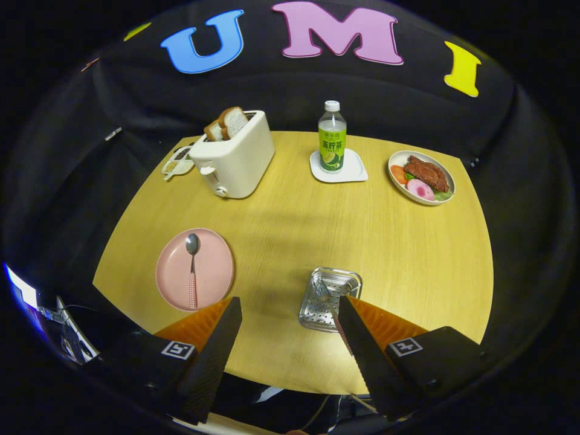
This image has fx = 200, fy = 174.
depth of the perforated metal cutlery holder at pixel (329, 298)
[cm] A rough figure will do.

approximately 30 centimetres

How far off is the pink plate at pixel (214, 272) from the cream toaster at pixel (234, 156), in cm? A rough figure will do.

approximately 28 centimetres

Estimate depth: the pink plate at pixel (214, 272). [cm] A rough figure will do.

approximately 37 centimetres

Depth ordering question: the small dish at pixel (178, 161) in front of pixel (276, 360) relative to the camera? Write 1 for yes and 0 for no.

0

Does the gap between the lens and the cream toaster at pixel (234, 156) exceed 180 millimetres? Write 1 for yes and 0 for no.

1

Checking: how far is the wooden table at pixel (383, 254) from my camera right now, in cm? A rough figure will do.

approximately 35 centimetres

